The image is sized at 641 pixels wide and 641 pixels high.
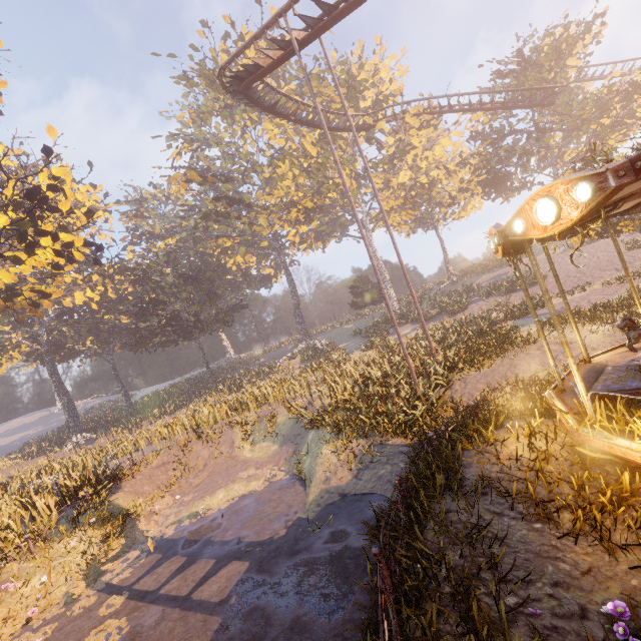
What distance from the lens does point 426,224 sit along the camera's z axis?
44062 millimetres

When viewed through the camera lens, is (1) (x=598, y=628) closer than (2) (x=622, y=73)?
Yes

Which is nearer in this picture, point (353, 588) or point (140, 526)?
point (353, 588)

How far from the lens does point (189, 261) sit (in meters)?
50.7

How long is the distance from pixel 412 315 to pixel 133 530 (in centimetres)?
2845

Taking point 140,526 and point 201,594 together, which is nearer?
point 201,594

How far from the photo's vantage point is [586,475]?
16.3 ft

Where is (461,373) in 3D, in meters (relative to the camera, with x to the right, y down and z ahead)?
(5.76, 2.15, 13.12)

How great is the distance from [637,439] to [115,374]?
54856 mm

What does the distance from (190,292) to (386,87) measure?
3577 cm

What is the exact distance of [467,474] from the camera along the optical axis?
646 centimetres

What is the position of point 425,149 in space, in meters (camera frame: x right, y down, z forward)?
(12.82, -20.91, 39.25)

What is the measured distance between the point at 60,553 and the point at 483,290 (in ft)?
109

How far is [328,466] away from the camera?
34.5ft

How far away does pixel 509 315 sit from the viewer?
790 inches

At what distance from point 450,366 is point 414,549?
9320 mm

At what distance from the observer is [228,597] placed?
22.8ft

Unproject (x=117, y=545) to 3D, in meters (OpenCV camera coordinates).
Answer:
(-6.83, 7.57, 10.80)

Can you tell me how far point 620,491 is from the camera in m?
4.85

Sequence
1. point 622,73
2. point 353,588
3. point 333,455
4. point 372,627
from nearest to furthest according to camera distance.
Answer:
point 372,627
point 353,588
point 333,455
point 622,73

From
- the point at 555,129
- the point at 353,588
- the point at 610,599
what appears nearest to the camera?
the point at 610,599

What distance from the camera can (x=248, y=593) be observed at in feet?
22.5

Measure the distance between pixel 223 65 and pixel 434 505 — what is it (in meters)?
21.1
